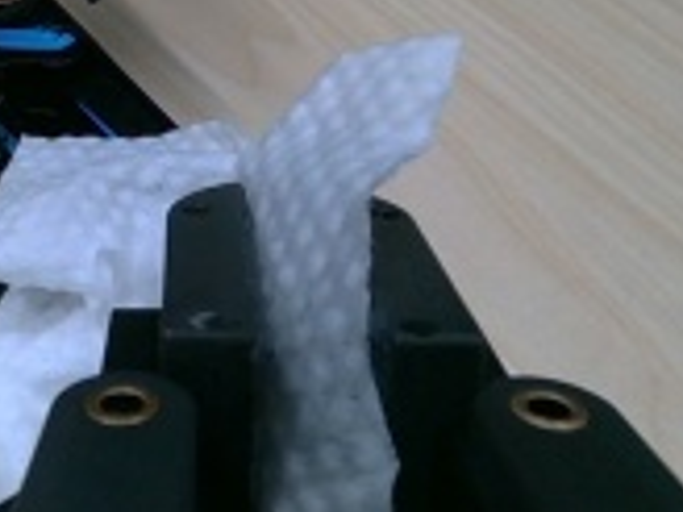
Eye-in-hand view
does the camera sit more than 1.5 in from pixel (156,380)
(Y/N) Y.
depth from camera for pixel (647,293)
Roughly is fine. 0.22 m.
